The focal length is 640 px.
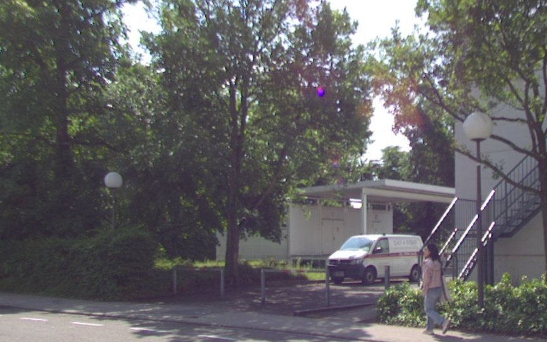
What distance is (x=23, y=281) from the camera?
24.6m

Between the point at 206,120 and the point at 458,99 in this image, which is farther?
the point at 206,120

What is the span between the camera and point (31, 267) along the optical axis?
23.7m

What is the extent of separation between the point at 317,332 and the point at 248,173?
36.6 ft

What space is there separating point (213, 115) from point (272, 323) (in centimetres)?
1175

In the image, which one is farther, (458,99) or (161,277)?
(161,277)

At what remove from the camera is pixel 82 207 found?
2689 centimetres

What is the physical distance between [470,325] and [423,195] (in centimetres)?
2844

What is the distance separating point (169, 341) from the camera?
36.6 feet

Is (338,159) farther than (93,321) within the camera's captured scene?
Yes

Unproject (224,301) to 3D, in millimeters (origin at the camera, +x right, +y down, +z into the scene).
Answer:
(-1385, 3637, 18261)

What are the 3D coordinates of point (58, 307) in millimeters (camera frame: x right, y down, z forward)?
(-6021, 3782, 18496)

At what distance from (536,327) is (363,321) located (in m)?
3.89

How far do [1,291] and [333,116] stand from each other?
14.7 metres

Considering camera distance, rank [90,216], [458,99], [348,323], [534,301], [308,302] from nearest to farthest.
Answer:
[534,301] < [348,323] < [458,99] < [308,302] < [90,216]

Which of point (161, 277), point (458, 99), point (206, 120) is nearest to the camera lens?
point (458, 99)

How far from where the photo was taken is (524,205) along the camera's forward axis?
17.5m

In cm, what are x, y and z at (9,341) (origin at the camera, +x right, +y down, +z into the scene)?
(-454, 288, 1138)

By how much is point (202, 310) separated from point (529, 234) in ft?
30.5

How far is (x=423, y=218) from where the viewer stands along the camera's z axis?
52962mm

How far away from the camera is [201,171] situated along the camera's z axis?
23.9 metres

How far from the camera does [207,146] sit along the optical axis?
732 inches

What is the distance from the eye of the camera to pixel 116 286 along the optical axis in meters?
19.4
